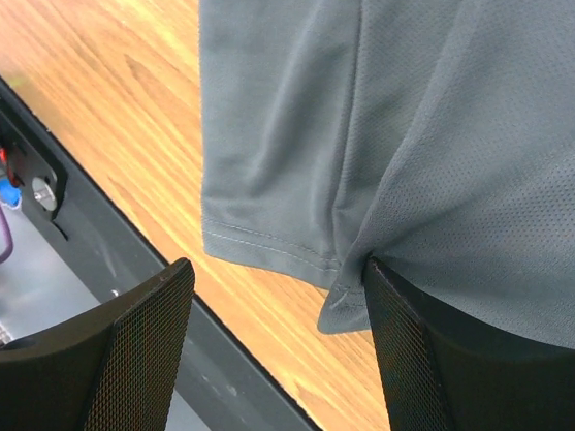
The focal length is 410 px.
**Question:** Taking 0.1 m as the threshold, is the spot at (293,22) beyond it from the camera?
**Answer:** Yes.

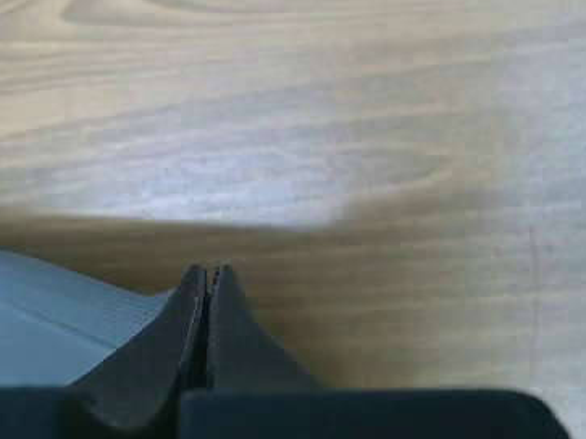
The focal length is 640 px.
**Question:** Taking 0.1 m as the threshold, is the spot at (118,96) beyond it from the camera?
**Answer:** Yes.

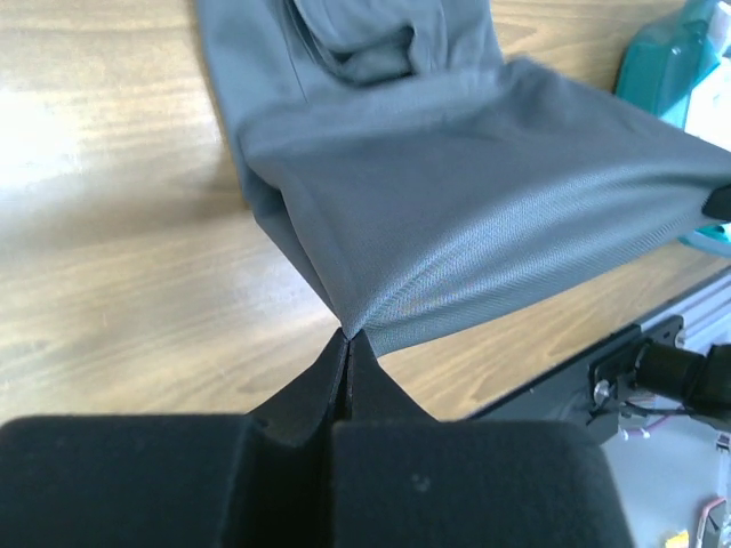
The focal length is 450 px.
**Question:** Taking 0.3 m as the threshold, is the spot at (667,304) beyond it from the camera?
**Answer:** Yes.

